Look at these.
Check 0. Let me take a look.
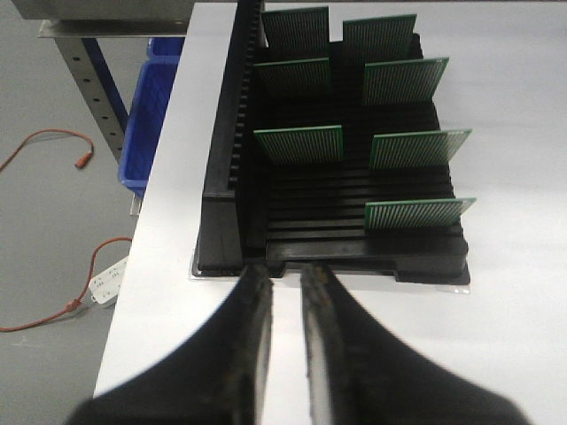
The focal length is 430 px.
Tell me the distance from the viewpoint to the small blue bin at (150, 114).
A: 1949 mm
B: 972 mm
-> B: 972 mm
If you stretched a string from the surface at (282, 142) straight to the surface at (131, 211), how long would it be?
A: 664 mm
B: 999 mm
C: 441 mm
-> B: 999 mm
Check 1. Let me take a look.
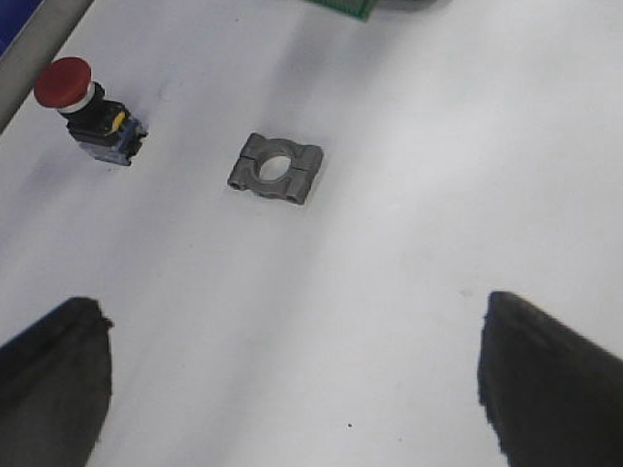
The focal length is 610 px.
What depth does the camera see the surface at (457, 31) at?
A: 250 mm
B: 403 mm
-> B: 403 mm
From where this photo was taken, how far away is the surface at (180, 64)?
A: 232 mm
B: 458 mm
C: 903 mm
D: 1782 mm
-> B: 458 mm
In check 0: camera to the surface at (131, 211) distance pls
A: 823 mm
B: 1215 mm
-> B: 1215 mm
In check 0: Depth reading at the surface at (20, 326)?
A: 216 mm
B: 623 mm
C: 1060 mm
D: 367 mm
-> C: 1060 mm
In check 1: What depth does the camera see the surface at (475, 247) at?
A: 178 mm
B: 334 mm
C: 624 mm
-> B: 334 mm
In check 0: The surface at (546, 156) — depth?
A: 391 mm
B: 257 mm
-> A: 391 mm
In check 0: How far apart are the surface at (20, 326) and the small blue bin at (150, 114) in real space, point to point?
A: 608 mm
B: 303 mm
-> A: 608 mm
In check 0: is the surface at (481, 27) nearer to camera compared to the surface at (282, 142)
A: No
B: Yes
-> A: No
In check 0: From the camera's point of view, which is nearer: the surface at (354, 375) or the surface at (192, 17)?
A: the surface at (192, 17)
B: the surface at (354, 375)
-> B: the surface at (354, 375)
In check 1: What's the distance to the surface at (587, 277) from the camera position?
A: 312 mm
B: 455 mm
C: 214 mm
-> A: 312 mm
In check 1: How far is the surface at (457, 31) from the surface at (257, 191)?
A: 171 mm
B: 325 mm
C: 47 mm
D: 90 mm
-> A: 171 mm
